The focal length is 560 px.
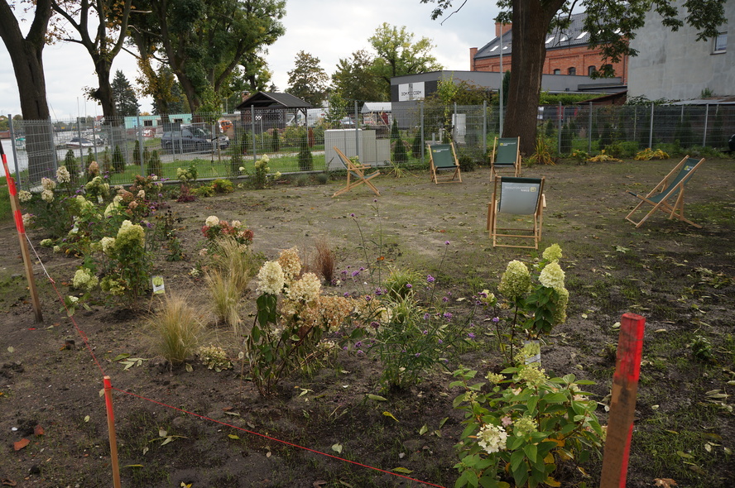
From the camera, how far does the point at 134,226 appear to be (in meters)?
4.92

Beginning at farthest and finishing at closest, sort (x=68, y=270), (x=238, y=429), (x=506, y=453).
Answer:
(x=68, y=270) → (x=238, y=429) → (x=506, y=453)

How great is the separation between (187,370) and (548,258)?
2.50m

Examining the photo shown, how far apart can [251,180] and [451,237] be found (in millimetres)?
8309

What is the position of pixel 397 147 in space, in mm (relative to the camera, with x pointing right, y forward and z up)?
(952, 17641, 3038)

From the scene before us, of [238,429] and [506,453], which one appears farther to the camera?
[238,429]

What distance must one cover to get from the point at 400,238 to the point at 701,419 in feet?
16.2

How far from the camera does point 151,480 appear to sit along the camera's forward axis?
269 cm

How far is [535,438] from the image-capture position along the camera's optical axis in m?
2.20

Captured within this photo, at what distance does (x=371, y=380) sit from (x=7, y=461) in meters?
2.06

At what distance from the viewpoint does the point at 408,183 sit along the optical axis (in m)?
14.5

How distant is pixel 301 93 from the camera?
64500 millimetres

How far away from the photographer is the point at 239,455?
2891 mm

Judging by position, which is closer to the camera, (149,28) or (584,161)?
(584,161)

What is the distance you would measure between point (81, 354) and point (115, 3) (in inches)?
938

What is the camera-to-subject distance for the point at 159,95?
32500 millimetres

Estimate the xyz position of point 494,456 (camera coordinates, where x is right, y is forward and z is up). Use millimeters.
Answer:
(523, 2303, -873)

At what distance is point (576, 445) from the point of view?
248cm

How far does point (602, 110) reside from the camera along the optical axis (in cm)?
1941

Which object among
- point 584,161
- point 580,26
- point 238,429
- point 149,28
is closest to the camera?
point 238,429

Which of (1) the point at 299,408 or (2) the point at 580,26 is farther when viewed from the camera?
(2) the point at 580,26

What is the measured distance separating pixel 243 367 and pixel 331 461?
4.32 feet

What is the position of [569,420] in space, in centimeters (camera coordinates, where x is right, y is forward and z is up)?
(84, 231, -73)
